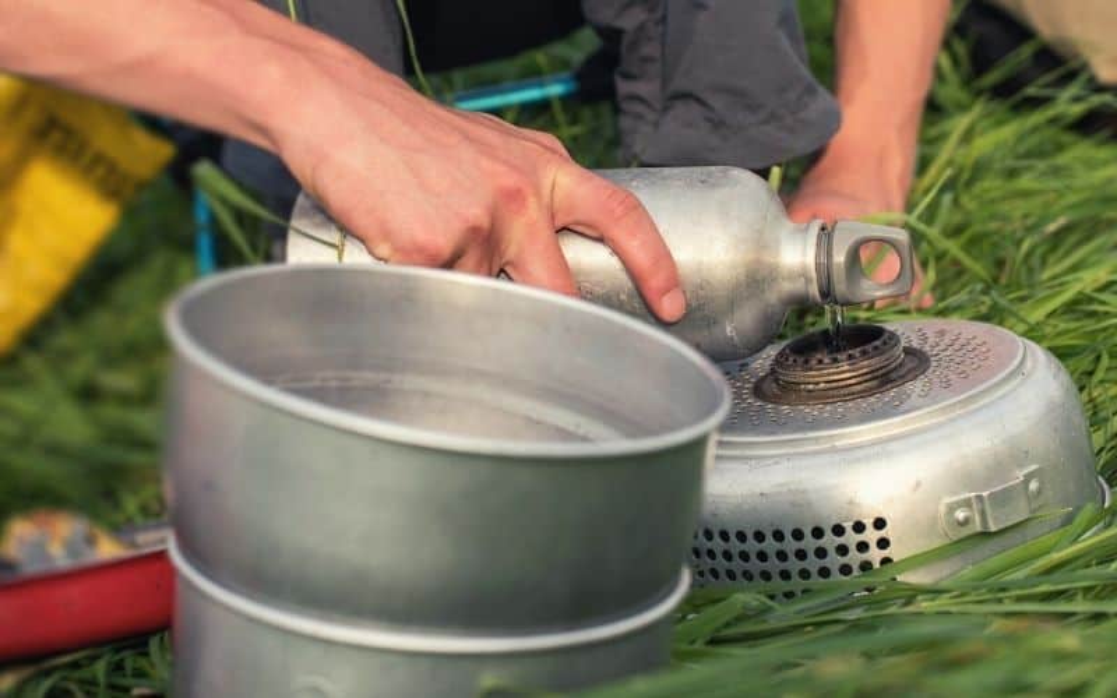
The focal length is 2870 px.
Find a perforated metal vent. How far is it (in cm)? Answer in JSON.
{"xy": [936, 387], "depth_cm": 118.1}
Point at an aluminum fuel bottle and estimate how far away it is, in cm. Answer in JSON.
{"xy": [705, 251], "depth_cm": 119.8}
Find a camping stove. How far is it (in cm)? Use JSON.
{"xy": [890, 454], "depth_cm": 114.7}
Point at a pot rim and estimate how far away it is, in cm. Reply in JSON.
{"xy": [436, 436], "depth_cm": 91.2}
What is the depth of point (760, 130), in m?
1.458
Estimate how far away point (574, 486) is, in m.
0.929
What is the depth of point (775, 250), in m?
1.198
